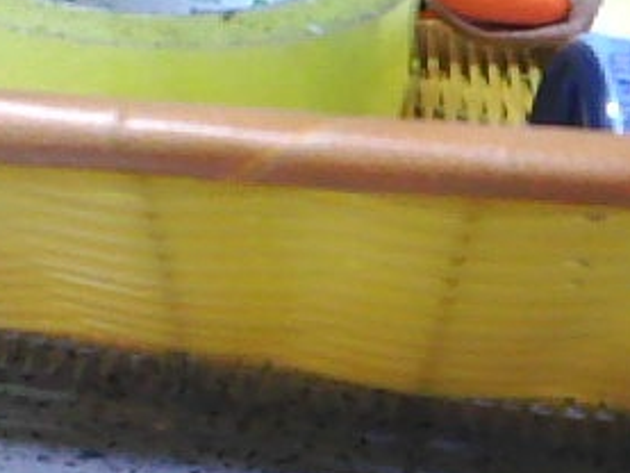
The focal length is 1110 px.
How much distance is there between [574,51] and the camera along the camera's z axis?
0.695 ft

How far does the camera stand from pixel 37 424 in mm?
191

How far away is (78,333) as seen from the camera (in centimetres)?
19.1

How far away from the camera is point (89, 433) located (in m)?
0.19

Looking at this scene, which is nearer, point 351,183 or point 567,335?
point 351,183

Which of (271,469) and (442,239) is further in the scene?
(271,469)

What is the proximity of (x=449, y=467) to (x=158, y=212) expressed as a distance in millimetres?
74

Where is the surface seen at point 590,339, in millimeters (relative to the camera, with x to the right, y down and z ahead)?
(42, 16, 168)

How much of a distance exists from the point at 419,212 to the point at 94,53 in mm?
71

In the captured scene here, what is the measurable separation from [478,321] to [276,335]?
3.3 cm

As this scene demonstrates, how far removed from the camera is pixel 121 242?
15.8 cm

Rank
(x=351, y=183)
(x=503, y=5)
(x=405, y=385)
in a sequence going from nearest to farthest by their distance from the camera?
1. (x=351, y=183)
2. (x=405, y=385)
3. (x=503, y=5)

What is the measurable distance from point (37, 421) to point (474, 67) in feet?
0.59

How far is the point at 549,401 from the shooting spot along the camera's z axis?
0.19 m

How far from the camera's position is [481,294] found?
0.521ft

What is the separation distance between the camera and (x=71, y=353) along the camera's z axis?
0.21 meters

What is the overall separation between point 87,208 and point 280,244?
26 millimetres

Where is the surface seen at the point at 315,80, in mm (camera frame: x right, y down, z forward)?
(0, -27, 200)

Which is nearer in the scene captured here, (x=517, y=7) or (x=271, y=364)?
(x=271, y=364)

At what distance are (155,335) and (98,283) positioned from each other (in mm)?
19

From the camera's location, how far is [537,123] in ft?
0.74

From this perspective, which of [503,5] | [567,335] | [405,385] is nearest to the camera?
[567,335]

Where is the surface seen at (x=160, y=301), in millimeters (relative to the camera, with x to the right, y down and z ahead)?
(-24, 10, 174)
